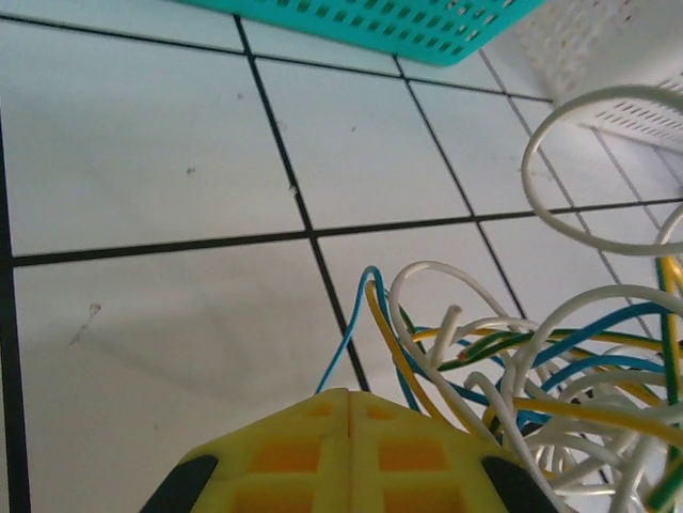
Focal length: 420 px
To centre the white basket at [587, 45] in the next shot, should the wrist yaw right or left?
A. left
B. right
Answer:
B. right
Is more or less of the white basket at [587, 45] found on the photo's left half than on its right half?
A. less
B. more
Answer:
A. less
